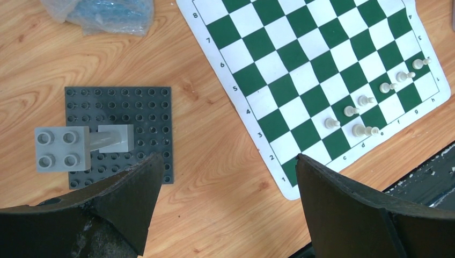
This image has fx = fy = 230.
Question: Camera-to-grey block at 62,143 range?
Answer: The grey block at 62,143 sits about 16.0 cm away.

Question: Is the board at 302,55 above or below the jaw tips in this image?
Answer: In the image, the board at 302,55 is above the jaw tips.

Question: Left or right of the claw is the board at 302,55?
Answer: Right, no doubt.

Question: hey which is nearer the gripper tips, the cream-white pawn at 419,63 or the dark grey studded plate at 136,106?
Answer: The dark grey studded plate.

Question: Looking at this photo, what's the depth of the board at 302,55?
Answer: Looks like 33.8 cm.

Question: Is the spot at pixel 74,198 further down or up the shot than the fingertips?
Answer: The spot at pixel 74,198 is further down in the shot.

